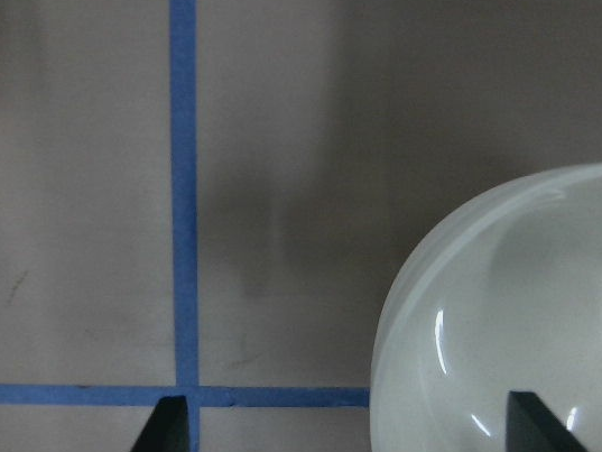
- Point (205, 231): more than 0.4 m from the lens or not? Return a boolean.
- False
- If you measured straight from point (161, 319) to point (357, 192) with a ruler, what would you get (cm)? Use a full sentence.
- Going straight from point (161, 319) to point (357, 192) covers 9.8 cm.
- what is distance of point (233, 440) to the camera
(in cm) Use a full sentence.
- Point (233, 440) sits 23.9 cm from the camera.
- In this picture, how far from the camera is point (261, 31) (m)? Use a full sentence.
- Point (261, 31) appears at a camera distance of 0.196 m.
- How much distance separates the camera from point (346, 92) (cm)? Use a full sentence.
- The z-distance from the camera to point (346, 92) is 20.2 cm.
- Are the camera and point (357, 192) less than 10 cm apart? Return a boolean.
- False
